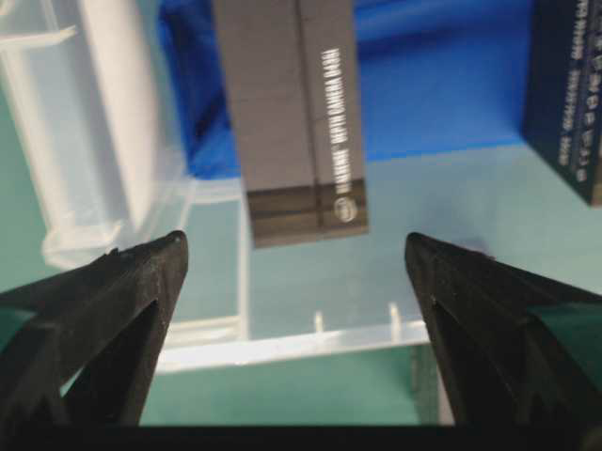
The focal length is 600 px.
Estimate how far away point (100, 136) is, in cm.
21.1
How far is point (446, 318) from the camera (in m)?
0.14
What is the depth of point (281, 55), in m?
0.23
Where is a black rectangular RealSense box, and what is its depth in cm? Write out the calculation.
Location: (287, 51)
Edges: (232, 124), (360, 113)
Size in pixels = √((360 − 232)² + (124 − 113)²) = 128 px
True size ≈ 5.2 cm
Distance = focal length × true size ÷ size in pixels = 600 × 5.2 ÷ 128 = 24.4 cm
